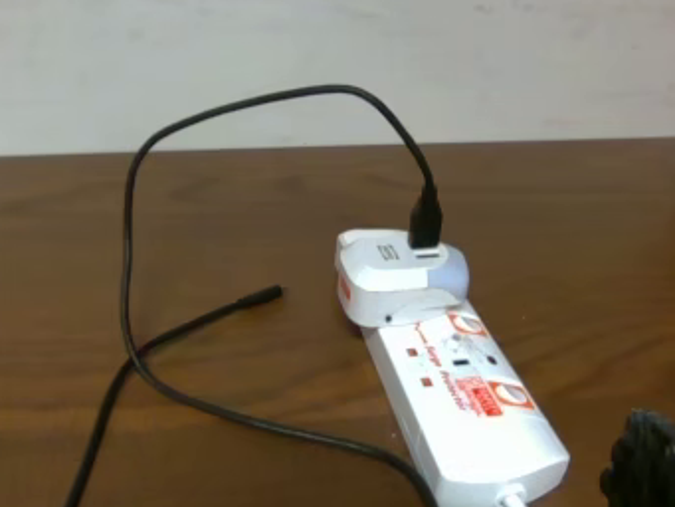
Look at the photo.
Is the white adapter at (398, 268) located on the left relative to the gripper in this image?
No
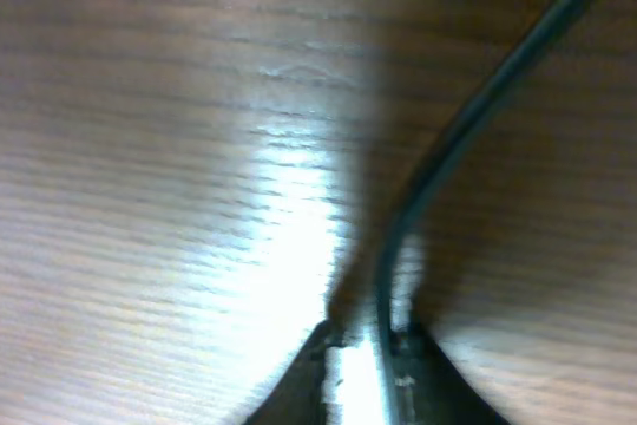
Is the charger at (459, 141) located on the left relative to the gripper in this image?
No
